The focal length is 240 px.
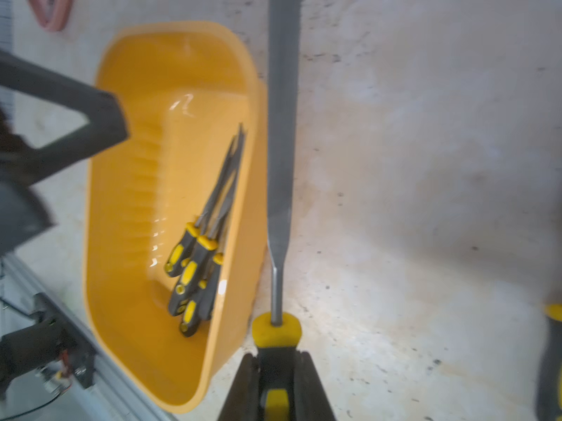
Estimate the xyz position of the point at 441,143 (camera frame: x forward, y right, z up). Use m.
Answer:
(0.138, 0.092, 0.036)

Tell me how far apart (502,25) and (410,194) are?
0.088m

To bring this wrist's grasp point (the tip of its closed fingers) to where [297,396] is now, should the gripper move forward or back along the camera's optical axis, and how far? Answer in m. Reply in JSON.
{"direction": "back", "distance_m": 0.026}

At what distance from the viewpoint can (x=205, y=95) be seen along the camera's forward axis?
21.0 centimetres

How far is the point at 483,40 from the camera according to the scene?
5.03 inches

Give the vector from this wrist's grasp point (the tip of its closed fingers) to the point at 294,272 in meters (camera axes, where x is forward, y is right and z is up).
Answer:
(0.090, 0.012, 0.008)

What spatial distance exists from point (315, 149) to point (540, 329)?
0.504 feet

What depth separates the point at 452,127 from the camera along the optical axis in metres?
0.135

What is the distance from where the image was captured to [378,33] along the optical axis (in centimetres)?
15.1

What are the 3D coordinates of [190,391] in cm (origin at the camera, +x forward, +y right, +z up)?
(17.9, -7.0, -13.1)

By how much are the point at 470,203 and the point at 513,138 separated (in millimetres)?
35

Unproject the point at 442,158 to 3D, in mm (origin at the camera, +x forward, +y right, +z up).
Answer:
(138, 92, 28)

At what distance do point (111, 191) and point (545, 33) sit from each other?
303mm

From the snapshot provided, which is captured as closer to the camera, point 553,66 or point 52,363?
point 553,66

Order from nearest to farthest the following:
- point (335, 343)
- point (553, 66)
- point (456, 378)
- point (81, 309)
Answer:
point (553, 66)
point (456, 378)
point (335, 343)
point (81, 309)

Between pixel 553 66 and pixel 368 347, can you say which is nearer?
pixel 553 66

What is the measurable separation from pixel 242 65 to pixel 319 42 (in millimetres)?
76

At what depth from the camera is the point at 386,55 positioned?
0.490 feet

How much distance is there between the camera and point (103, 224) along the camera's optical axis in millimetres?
214

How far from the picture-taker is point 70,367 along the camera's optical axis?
0.363m

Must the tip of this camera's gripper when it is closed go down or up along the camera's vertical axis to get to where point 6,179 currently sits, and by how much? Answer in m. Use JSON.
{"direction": "up", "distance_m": 0.060}

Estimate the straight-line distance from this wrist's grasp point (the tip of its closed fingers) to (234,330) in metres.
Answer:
0.091

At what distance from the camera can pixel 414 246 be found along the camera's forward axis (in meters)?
0.146

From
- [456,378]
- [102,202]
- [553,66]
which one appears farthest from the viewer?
[102,202]

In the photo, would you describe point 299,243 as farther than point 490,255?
Yes

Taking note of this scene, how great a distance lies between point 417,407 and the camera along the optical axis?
15.0 cm

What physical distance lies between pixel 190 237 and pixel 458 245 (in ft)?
0.662
